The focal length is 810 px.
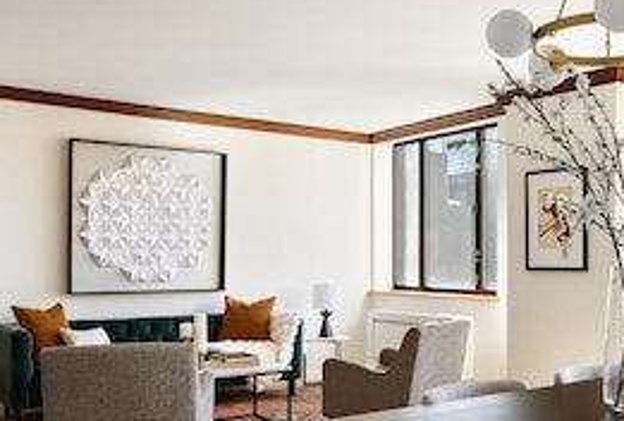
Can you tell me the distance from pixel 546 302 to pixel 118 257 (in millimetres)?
3499

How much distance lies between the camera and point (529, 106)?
2460mm

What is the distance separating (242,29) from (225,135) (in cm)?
277

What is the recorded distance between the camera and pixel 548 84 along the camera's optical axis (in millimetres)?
2773

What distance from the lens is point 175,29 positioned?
505cm

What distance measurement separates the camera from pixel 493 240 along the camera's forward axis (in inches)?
273

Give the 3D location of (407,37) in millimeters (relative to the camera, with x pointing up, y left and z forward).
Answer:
(1011, -578, 4890)

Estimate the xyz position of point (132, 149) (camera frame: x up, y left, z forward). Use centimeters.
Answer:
(47, 141, 719)

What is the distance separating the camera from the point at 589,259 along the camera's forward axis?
5.36m

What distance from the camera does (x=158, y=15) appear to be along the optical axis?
4786mm

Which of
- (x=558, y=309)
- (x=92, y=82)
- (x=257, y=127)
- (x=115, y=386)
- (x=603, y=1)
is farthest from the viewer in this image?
(x=257, y=127)

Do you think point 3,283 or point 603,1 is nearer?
point 603,1

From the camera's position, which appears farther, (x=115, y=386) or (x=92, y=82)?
(x=92, y=82)

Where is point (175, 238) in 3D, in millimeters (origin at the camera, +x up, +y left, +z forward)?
(-254, 1110, 7309)

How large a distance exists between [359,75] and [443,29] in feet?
4.25

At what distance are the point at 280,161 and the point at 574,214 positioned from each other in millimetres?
5698

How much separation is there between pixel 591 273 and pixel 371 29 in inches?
85.9

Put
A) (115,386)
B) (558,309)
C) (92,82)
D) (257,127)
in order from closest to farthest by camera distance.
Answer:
(115,386)
(558,309)
(92,82)
(257,127)

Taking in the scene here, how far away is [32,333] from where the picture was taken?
6197mm

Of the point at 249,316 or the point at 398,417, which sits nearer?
the point at 398,417

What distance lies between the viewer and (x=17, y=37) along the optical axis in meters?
5.39

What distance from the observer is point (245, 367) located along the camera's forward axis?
5567 millimetres

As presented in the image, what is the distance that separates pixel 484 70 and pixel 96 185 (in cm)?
327
